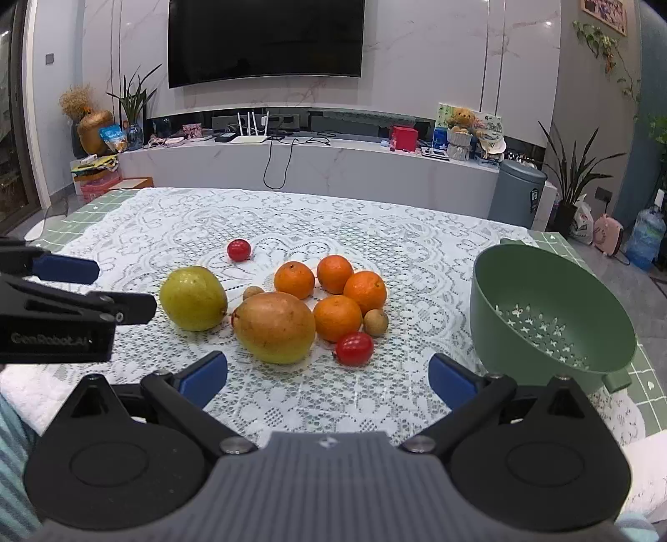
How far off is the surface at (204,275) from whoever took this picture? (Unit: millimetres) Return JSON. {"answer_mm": 292}
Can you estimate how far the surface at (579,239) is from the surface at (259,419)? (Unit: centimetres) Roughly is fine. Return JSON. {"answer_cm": 215}
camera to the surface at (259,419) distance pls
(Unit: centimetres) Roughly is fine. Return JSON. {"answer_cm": 23}
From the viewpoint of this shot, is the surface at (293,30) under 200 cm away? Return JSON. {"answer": true}
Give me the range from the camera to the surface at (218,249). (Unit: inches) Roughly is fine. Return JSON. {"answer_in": 17}
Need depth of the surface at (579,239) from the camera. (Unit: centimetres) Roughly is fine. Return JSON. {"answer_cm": 152}
